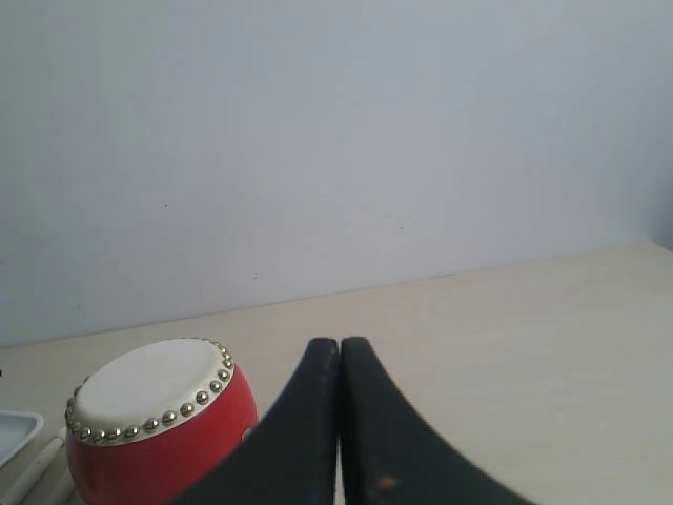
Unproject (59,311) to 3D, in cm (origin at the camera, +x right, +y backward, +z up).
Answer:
(-37.0, -70.3, -10.6)

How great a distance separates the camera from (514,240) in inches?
26.80

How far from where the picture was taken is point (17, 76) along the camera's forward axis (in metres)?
0.588

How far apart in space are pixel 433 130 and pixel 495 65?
9.8 centimetres

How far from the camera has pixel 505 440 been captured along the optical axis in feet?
1.336

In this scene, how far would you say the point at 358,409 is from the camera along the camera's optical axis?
85 millimetres

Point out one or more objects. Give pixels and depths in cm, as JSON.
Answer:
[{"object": "drum", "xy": [159, 422], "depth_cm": 33.9}]

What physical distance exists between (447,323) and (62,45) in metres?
0.527

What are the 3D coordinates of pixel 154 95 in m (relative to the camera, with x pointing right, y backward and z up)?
(-0.208, -0.599, 0.158)

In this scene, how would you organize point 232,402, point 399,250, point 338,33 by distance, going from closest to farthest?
point 232,402 < point 338,33 < point 399,250

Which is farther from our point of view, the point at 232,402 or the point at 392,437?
the point at 232,402

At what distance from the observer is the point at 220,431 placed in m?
0.359

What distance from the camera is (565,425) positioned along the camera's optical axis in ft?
1.352

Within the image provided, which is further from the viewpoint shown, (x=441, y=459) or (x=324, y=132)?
(x=324, y=132)

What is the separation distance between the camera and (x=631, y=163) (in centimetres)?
64.4

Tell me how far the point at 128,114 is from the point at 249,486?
0.613 m

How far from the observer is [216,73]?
591 millimetres

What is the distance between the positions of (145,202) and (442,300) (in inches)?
15.24
